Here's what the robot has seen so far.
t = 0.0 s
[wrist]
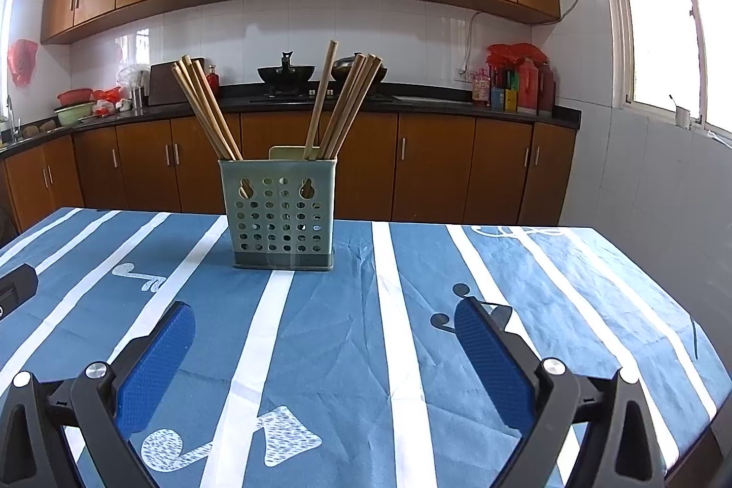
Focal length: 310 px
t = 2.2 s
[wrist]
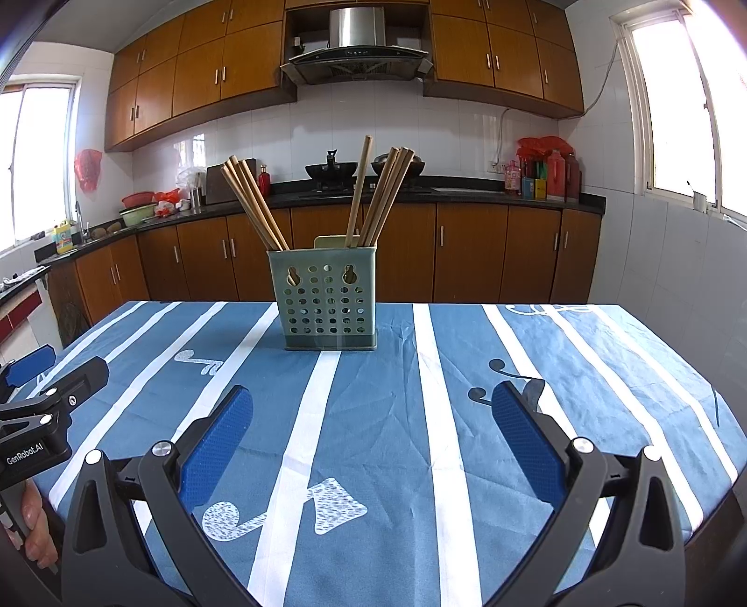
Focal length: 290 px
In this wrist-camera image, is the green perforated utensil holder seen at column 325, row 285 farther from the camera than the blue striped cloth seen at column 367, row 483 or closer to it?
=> farther
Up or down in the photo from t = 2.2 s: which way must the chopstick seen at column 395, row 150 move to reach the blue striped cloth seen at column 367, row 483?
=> down
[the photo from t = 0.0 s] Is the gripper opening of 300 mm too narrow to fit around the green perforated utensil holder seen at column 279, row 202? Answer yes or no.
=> No.
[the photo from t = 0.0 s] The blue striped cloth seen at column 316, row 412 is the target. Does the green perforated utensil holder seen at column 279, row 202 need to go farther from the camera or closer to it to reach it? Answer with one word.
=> closer
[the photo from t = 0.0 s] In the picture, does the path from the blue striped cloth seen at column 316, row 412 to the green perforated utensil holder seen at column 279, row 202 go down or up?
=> up
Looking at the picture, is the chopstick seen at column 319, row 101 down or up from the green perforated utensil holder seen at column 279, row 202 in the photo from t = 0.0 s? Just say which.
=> up
